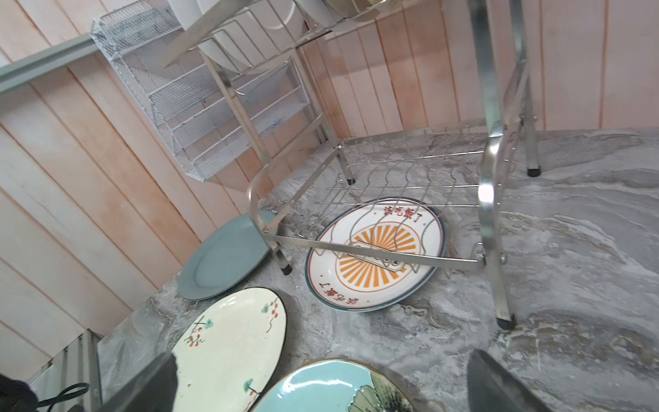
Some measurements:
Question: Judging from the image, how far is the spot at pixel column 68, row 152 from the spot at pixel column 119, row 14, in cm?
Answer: 26.6 centimetres.

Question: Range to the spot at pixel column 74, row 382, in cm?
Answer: 51.0 centimetres.

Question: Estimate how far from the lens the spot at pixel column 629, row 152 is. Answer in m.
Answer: 0.390 metres.

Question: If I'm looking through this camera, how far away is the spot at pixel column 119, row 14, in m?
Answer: 0.510 metres.

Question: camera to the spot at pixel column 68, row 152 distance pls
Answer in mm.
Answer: 570 millimetres.

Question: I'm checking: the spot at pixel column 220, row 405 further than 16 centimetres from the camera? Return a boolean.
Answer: True

